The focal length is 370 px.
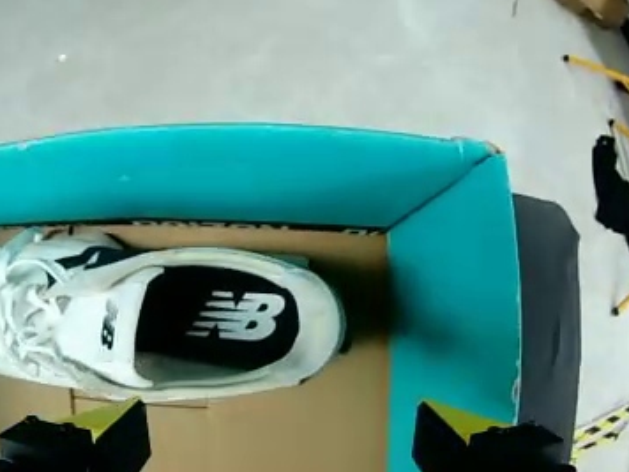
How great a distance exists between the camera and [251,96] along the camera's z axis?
1135mm

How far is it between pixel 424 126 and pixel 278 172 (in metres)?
1.172

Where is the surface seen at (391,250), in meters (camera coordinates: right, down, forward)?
(0.058, 0.010, 0.278)

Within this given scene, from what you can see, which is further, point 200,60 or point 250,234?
point 200,60

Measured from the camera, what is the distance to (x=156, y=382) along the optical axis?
161mm

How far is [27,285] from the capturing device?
17.1 cm

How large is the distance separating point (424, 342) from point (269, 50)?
3.995ft

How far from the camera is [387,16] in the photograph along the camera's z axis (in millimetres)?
1297

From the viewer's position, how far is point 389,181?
0.598ft

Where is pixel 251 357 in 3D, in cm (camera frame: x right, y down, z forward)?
(-3.8, 7.5, 22.0)

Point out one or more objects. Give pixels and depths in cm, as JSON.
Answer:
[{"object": "teal shoebox", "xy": [449, 317], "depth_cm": 18.7}]

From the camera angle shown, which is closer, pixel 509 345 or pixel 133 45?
pixel 509 345

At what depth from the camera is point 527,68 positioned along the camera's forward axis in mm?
1388

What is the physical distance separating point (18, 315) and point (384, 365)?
254mm

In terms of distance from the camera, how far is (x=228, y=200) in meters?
0.209

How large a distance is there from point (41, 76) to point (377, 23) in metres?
1.295

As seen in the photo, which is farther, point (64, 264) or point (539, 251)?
point (539, 251)

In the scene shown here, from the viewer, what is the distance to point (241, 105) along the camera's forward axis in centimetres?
112.4
